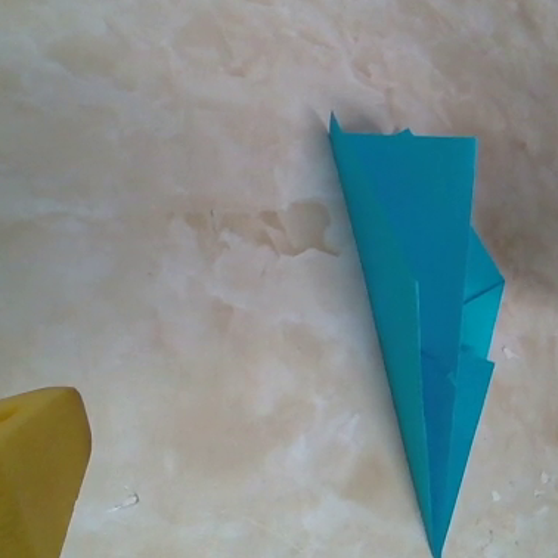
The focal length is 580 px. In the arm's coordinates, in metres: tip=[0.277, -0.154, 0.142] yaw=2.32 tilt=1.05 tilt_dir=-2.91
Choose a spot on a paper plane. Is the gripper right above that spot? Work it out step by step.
Paper plane: at (427, 294)
Going straight down, the gripper lands at: (68, 432)
Gap right in the picture ≈ 0.122 m
Gap up in the picture ≈ 0.057 m
Picture right, in the arm's axes = (cos(yaw), sin(yaw)) = (cos(2.32), sin(2.32)) = (-0.681, 0.732)
Picture up, in the arm's axes = (-sin(yaw), cos(yaw)) = (-0.732, -0.681)
Move = gap right · picture right + gap up · picture up = 0.122 · (-0.681, 0.732) + 0.057 · (-0.732, -0.681) = (-0.125, 0.050) m
Goal = tip + move = (0.277, -0.154) + (-0.125, 0.050) = (0.152, -0.104) m
Length of the move = √((-0.125)² + 0.050²) = 0.135 m
Lined up (within 0.02 m)? 0.135 ≥ 0.02, so no
